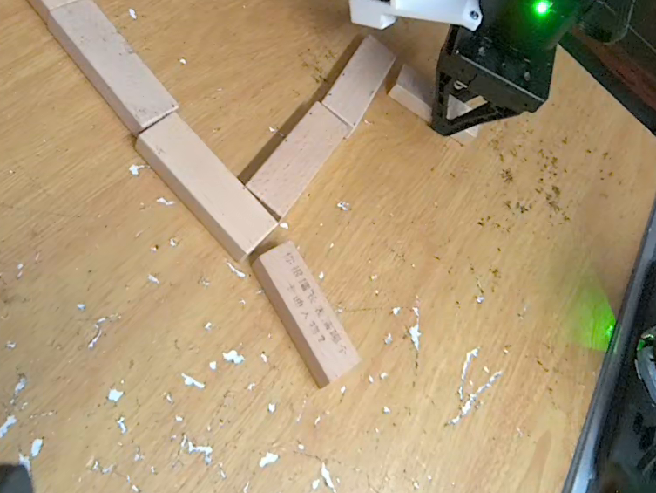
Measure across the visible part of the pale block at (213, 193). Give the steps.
Physical size ≈ 8.9 cm
Endpoints: (152, 127), (258, 243)
Size in pixels = √((258 − 152)² + (243 − 127)²) = 157 px
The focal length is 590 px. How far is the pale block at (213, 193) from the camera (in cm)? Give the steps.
Depth = focal length × physical size / size in pixels = 590 × 8.9 / 157 = 33.4 cm
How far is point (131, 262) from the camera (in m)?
0.31
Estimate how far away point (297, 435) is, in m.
0.30
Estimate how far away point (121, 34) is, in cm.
38.2
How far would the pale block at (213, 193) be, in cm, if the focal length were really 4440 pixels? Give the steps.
Depth = focal length × physical size / size in pixels = 4440 × 8.9 / 157 = 251.7 cm
